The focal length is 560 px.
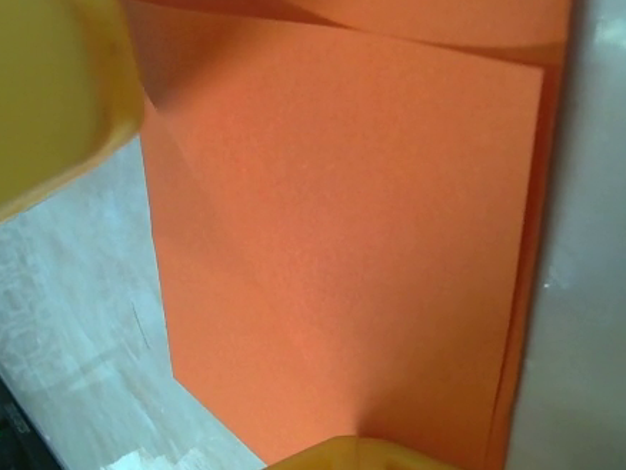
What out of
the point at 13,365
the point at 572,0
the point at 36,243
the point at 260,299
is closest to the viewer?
the point at 572,0

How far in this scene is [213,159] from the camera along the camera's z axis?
0.099 m

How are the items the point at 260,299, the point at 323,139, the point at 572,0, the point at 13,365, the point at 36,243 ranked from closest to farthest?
the point at 572,0, the point at 323,139, the point at 260,299, the point at 36,243, the point at 13,365

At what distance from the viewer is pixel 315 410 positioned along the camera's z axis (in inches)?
3.84

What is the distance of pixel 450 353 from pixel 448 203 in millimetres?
19

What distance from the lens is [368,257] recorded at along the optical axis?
0.076 meters

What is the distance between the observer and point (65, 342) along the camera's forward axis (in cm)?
23.6

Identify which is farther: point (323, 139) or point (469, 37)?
point (323, 139)

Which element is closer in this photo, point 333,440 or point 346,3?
point 346,3

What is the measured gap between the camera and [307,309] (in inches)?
3.55

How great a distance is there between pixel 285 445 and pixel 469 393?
0.171 feet

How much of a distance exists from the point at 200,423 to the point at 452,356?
94 millimetres

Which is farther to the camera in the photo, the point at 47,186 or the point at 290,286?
the point at 290,286

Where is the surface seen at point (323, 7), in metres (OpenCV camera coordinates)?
(0.001, -0.028, 0.070)

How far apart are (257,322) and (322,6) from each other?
0.188 ft

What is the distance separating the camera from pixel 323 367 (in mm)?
92

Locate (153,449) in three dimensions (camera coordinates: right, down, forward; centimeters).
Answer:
(-5.1, 6.9, 18.2)

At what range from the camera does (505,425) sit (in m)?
0.066

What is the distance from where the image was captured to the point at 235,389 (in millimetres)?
120

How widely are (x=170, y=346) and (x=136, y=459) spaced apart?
82 mm

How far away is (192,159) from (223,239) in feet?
0.051

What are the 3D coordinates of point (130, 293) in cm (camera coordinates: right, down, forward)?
(-4.9, 1.6, 15.7)

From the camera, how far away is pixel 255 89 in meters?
0.085
